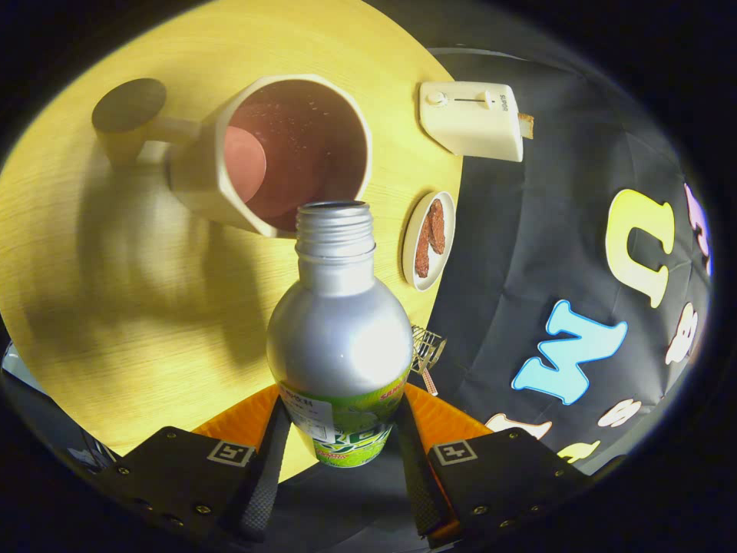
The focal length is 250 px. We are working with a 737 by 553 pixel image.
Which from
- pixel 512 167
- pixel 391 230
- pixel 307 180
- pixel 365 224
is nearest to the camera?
pixel 365 224

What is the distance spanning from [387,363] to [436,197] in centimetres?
37.8

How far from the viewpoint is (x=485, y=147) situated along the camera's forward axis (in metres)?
0.362

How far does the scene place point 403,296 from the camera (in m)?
0.460

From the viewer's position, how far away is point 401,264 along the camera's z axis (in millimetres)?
417

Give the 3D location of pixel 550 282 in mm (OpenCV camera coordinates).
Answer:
(456, 10, 505)

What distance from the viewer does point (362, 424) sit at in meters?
0.095

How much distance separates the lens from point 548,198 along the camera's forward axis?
48.2cm

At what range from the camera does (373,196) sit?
307 mm

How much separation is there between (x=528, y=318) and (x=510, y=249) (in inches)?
8.04

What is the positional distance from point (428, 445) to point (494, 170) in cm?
69.4

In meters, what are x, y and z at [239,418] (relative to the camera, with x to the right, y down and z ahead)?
(-0.058, 0.076, 0.087)

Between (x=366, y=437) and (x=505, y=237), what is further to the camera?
(x=505, y=237)

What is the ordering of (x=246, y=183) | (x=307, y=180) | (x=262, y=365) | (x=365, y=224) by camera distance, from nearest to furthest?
1. (x=365, y=224)
2. (x=307, y=180)
3. (x=246, y=183)
4. (x=262, y=365)

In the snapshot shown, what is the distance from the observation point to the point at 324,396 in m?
0.082

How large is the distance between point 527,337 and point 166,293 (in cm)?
71.4

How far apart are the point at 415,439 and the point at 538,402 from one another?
73.2 centimetres

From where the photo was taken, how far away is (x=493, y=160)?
0.544 metres

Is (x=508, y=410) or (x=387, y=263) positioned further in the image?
(x=508, y=410)

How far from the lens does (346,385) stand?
8.0 centimetres

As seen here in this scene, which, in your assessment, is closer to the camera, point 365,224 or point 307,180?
point 365,224

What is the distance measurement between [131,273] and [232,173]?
0.114 meters

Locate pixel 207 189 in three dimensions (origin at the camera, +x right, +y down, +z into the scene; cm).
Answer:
(-5.9, -3.9, 7.5)
